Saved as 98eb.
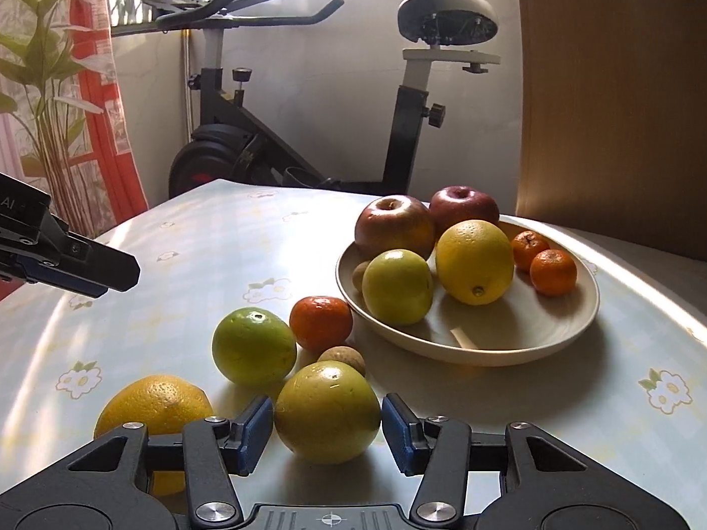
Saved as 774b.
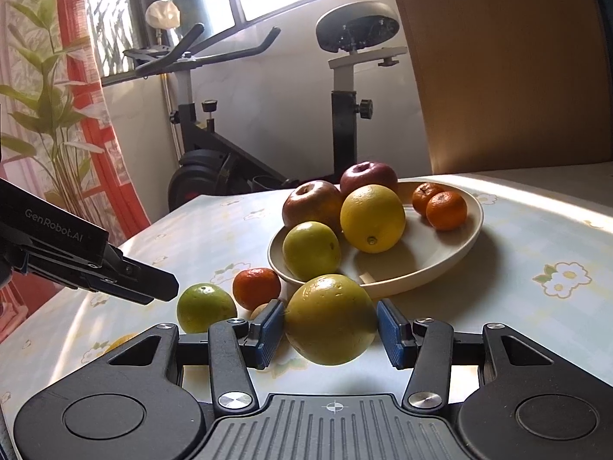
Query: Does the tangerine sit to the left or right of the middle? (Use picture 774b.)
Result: right
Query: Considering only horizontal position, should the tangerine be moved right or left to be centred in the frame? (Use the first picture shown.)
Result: left
